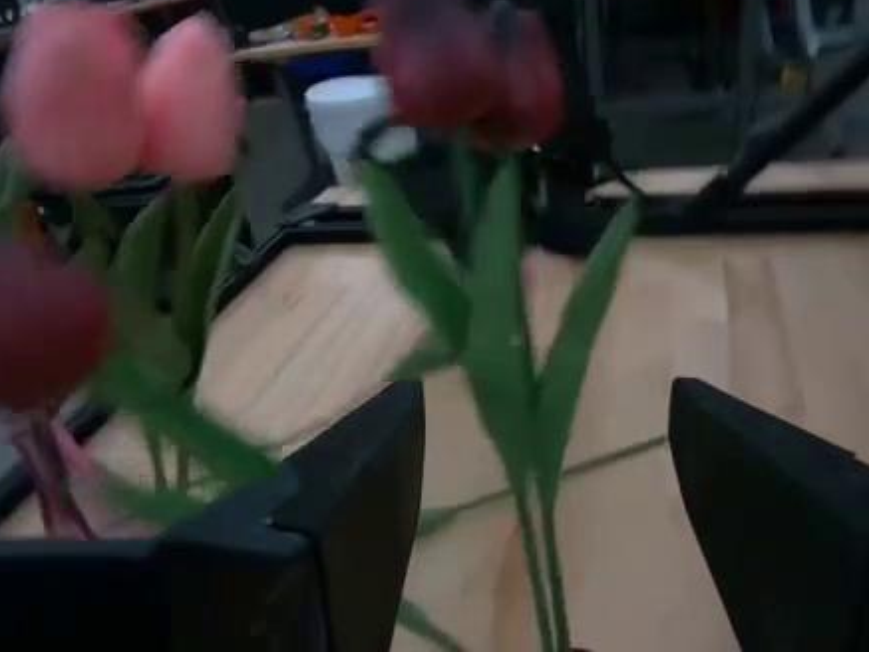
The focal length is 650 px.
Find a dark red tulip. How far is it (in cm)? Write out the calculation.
Pixel: (434, 54)
Endpoints: (378, 66), (486, 26)
Size in pixels = √((486 − 378)² + (66 − 26)²) = 115 px
Real size ≈ 3.2 cm
Distance = focal length × real size / size in pixels = 650 × 3.2 / 115 = 18.1 cm
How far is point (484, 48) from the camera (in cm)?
17.3
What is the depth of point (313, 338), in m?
0.645
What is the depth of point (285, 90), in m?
3.290
